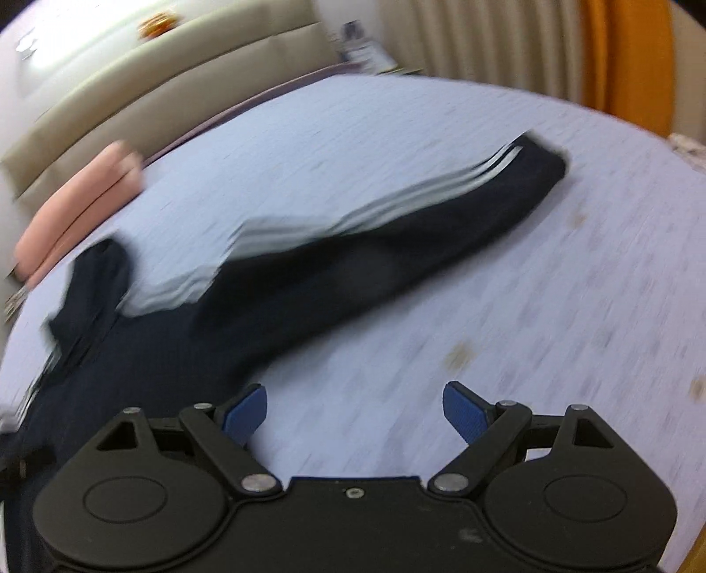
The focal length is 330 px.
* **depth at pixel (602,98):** 780 mm
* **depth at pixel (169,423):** 82 mm
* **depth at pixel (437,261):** 321 mm
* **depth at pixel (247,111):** 1280 mm
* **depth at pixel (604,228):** 307 mm
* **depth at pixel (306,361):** 292 mm
